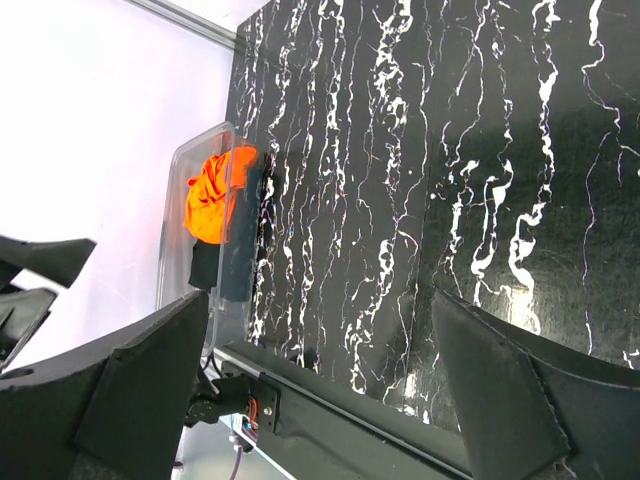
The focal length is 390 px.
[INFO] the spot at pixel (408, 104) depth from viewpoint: 50.4 cm
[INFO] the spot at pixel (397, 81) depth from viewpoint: 52.2 cm
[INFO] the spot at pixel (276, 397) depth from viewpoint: 63.5 cm
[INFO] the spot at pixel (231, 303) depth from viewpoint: 75.2 cm
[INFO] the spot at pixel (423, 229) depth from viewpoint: 46.6 cm
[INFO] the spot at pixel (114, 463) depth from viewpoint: 8.2 cm
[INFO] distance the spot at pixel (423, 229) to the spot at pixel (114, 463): 42.2 cm
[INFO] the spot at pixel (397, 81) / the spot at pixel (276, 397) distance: 51.2 cm
